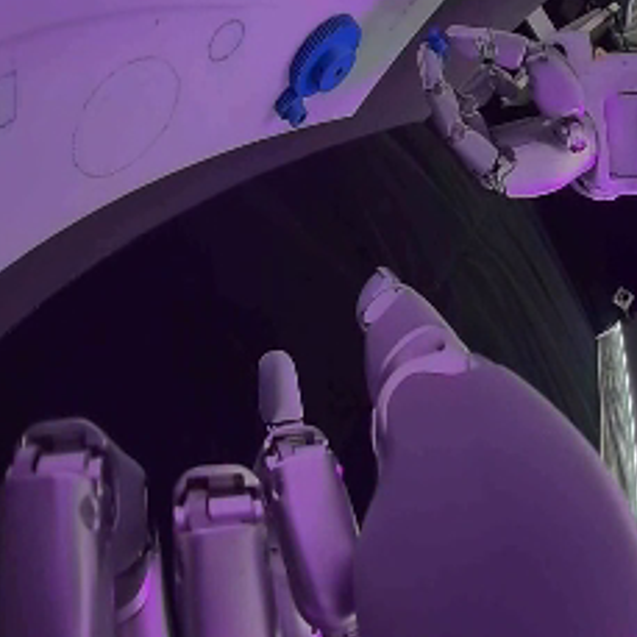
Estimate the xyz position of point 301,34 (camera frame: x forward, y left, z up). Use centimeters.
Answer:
(24.0, 1.6, 15.6)

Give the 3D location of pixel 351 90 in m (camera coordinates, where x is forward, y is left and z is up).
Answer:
(0.383, -0.029, 0.195)

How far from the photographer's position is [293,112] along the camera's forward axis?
11.55 inches

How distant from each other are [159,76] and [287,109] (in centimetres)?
12.7

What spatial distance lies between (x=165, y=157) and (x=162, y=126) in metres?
0.027

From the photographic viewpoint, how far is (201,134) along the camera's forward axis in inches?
10.01

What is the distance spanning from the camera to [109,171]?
0.205 metres

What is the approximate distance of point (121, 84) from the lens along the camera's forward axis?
0.166 m

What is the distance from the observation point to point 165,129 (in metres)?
0.220

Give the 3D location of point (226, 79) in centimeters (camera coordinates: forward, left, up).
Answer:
(22.6, 6.0, 12.2)

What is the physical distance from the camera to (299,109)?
294 mm

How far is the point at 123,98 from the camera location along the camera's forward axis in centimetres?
17.4

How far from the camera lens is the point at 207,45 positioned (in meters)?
0.190

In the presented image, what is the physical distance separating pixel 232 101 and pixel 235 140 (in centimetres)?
4.5

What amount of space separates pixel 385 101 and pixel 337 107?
0.185m

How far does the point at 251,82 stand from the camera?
247 millimetres
